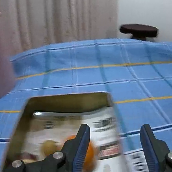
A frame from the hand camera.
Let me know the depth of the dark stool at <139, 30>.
1.89 meters.
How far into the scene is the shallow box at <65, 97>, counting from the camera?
0.24 meters.
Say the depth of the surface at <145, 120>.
0.23 meters.
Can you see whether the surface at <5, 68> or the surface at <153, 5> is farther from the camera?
The surface at <153, 5>.
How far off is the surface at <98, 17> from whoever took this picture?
1.97 meters.
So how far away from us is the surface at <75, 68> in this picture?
0.41 meters.
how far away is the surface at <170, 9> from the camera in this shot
1.90 meters.
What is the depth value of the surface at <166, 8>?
1.93 meters.
